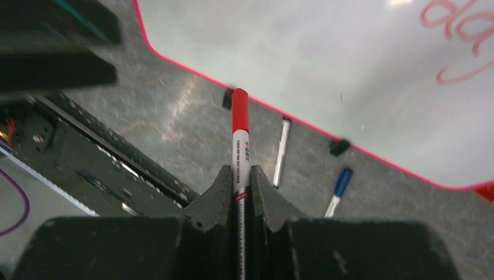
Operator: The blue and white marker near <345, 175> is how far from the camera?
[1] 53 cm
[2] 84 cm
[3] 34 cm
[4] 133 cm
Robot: [3] 34 cm
